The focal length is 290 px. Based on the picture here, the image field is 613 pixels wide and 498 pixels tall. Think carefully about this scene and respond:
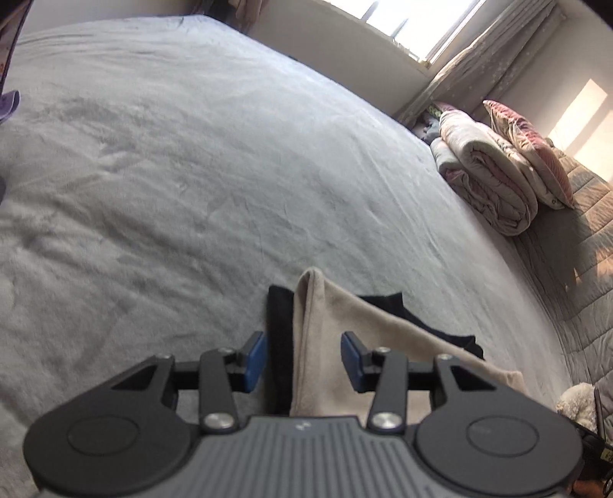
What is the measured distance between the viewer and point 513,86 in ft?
5.26

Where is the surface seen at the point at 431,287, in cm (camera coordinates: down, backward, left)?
(2.6, -40.1, -19.6)

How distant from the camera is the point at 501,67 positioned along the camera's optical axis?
1522 millimetres

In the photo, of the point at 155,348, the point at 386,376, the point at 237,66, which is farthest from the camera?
the point at 237,66

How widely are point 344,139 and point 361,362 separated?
2.047ft

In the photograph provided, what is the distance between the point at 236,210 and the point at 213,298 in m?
0.11

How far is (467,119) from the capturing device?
1093 millimetres

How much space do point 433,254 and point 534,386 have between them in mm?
384

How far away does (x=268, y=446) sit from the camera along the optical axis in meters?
0.05

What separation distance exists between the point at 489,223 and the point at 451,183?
0.798ft

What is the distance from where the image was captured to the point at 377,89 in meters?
2.04

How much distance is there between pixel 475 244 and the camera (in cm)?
67.8

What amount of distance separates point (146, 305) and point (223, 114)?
357 millimetres

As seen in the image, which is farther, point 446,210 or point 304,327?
point 446,210

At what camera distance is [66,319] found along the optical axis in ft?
0.45

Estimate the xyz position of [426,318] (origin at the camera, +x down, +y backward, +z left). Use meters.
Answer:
(0.063, -0.344, -0.162)

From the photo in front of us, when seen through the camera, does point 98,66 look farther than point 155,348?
Yes

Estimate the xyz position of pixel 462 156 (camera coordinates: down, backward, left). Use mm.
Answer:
(-445, -927, -626)

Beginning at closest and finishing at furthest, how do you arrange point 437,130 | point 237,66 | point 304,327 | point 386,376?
1. point 386,376
2. point 304,327
3. point 237,66
4. point 437,130

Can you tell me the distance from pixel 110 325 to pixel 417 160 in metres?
1.06

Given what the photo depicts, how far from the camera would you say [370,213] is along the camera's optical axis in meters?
0.44

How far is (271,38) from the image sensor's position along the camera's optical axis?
1.83 meters

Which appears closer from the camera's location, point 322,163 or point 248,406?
point 248,406
